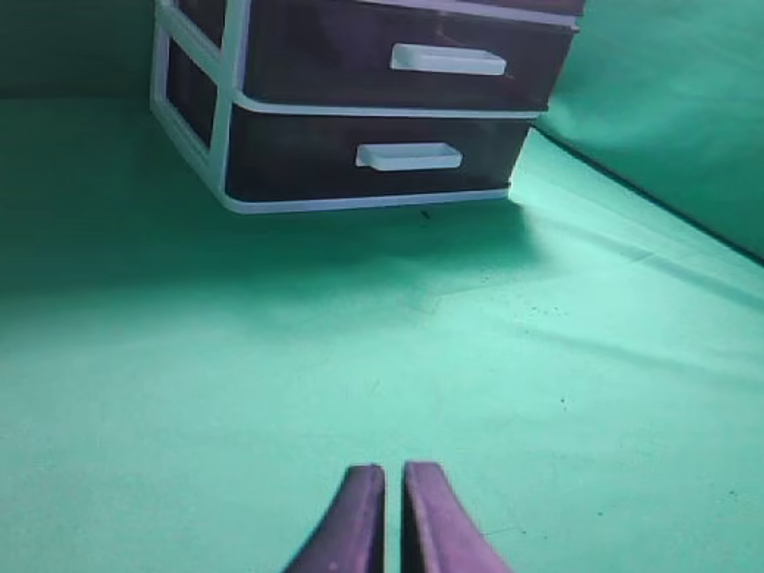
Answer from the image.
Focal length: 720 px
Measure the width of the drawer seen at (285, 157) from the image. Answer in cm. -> approximately 7.7cm
